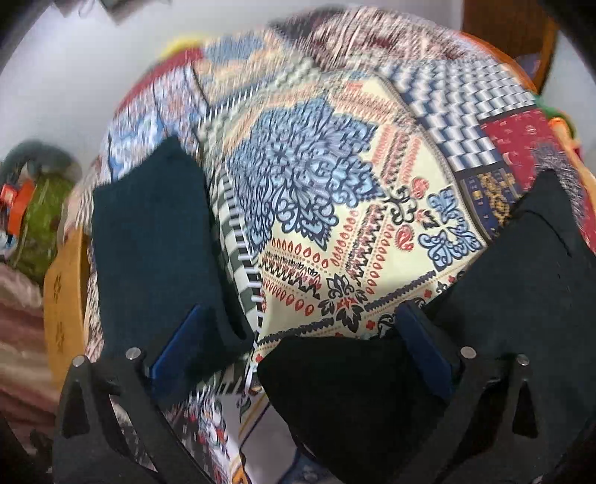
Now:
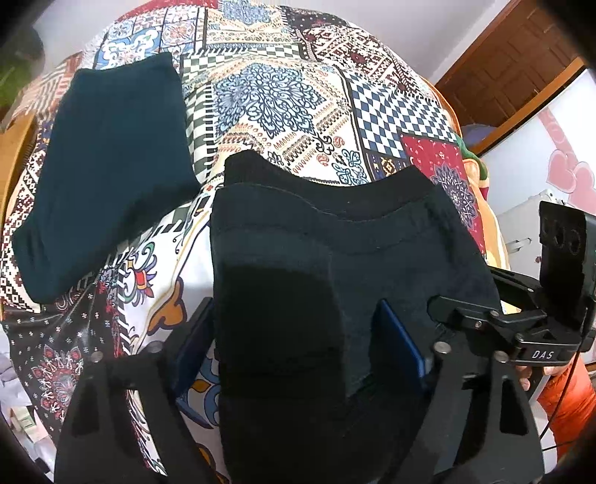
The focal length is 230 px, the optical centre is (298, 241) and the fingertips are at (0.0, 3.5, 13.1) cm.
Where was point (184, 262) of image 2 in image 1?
[247, 435]
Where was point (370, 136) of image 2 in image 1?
[454, 148]
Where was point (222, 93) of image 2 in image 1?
[236, 173]
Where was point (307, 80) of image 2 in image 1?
[340, 105]
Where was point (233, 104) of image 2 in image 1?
[253, 195]
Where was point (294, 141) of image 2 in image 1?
[358, 229]
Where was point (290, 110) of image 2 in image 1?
[336, 171]
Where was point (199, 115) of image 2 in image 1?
[224, 217]
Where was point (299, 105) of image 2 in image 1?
[345, 155]
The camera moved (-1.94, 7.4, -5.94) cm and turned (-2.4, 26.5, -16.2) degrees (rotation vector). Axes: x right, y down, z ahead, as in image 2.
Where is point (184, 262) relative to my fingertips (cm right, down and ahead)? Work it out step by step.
In image 1: (247, 435)
Lens distortion: too large to triangulate
Depth: about 12.4 cm
Right of the camera: about -6.8 cm
Down from the camera: about 1.2 cm
From the fingertips = (right, down, depth) - fingertips = (-6.8, 1.2, 12.4) - (0.0, 3.5, 13.1) = (-6.8, -2.3, -0.7) cm
Would the fingertips close on that exact spot? no
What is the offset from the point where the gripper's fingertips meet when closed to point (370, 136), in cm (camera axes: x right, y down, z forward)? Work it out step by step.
In image 1: (454, 148)
Lens distortion: too large to triangulate
Depth: about 24.8 cm
Right of the camera: about 8.7 cm
Down from the camera: about -12.9 cm
From the fingertips = (right, down, depth) - fingertips = (8.7, -12.9, 24.8) - (0.0, 3.5, 13.1) = (8.7, -16.4, 11.7) cm
Would the fingertips close on that exact spot? no
